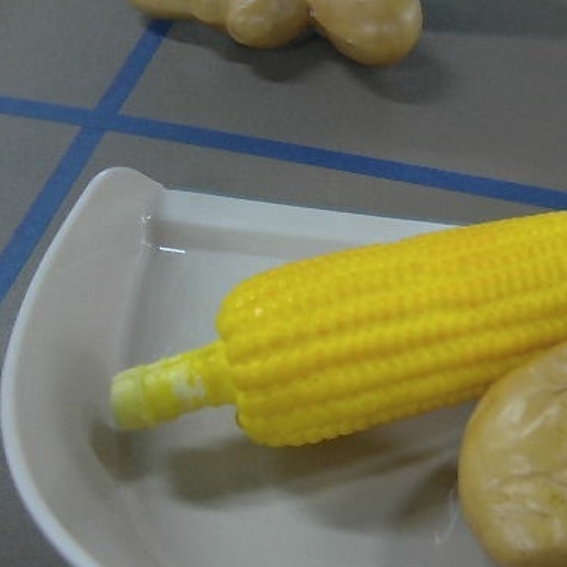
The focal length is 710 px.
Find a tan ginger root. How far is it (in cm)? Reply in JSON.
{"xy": [265, 3], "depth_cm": 30.0}
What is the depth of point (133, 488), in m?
0.201
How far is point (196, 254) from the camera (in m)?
0.248
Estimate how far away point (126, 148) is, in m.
0.278
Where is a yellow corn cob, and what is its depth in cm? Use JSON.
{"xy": [342, 342], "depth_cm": 17.5}
